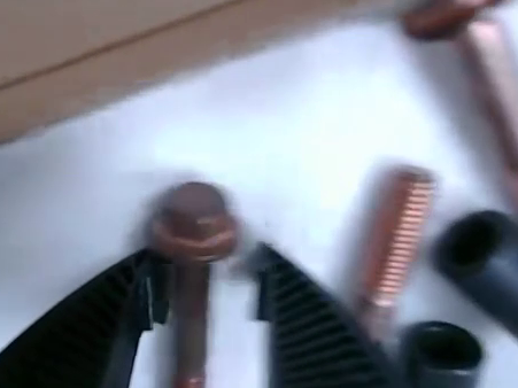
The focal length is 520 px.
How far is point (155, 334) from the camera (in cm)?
12.8
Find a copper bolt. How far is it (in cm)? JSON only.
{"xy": [394, 235], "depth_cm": 10.8}
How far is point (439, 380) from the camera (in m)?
0.119
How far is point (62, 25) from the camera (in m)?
0.097
